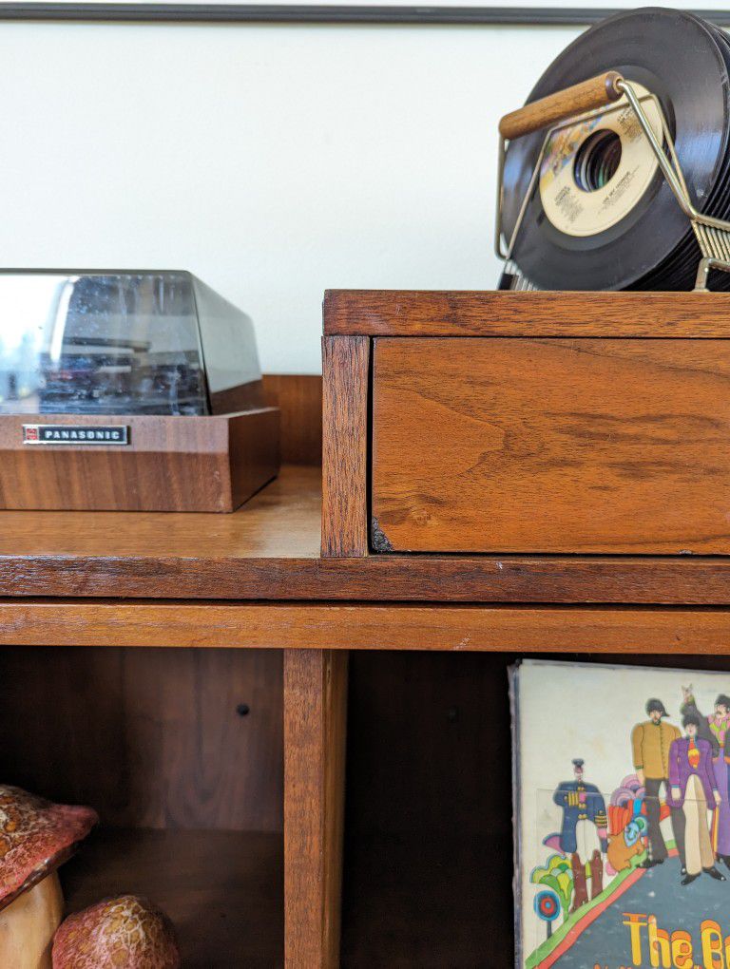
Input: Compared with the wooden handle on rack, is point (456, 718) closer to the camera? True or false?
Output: False.
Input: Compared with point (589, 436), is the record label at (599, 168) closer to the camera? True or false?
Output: False.
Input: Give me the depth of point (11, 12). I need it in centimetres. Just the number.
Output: 76.3
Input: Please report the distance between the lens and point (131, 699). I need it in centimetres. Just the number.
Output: 75.8
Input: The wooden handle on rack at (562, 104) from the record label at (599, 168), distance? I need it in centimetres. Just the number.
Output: 4.4
